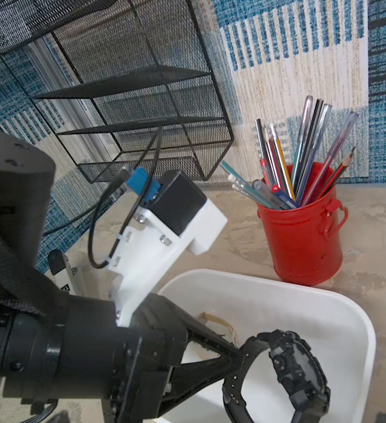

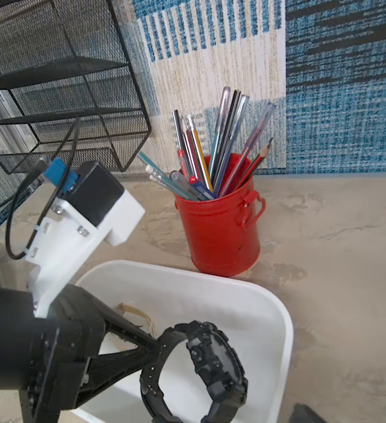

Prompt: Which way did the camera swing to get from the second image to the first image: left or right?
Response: Left

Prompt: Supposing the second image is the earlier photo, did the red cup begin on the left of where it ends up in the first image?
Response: Yes

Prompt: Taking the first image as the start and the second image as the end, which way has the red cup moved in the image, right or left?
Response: Left

